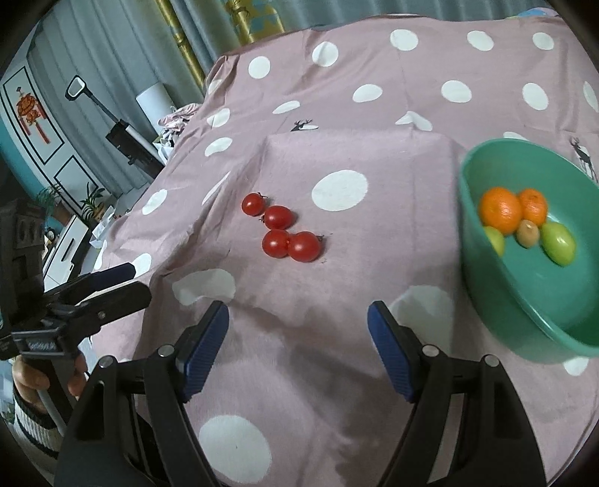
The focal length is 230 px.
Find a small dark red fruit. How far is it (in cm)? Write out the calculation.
Pixel: (275, 242)
Edges: (273, 256), (277, 229)
Apparent size = √((277 - 273)² + (256 - 229)²) = 27 px
True size ≈ 2.7 cm
Depth = focal length × true size / apparent size = 230 × 2.7 / 27 = 23.0 cm
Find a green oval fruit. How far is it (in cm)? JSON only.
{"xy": [496, 237], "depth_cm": 13.5}
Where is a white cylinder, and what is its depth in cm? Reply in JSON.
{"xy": [154, 100], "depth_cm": 81.5}
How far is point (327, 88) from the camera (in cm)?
46.3
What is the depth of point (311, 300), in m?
0.193
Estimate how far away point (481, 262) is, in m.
0.103
